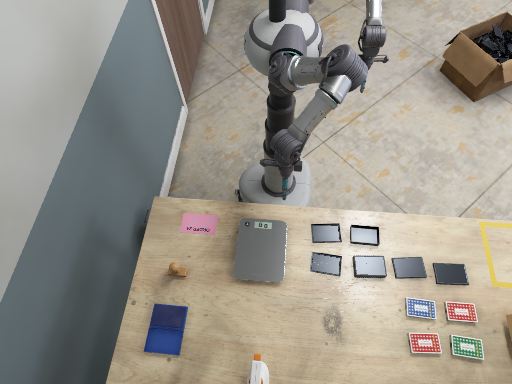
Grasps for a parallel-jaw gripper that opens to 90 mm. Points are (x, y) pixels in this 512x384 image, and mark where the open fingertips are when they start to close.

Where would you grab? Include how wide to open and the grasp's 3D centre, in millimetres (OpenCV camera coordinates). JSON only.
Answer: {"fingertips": [[422, 328], [427, 358]], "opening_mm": 81, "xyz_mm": [504, 451, 1077]}

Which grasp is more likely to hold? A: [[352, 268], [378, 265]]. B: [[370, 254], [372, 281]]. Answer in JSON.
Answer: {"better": "B", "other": "finger_hits_object"}

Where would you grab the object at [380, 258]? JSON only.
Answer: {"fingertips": [[367, 254], [371, 281]]}

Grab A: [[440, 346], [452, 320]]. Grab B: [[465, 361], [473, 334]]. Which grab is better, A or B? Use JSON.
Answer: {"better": "B", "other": "slips"}

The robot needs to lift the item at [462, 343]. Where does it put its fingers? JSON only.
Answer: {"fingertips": [[465, 332], [468, 362]]}

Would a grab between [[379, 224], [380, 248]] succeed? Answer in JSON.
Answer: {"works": false, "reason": "off_balance"}

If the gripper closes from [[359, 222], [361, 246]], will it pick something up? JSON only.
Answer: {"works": true}

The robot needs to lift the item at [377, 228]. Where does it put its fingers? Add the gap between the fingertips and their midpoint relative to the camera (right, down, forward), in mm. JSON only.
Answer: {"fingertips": [[364, 222], [365, 247]], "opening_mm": 90, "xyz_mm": [375, 148, 1247]}

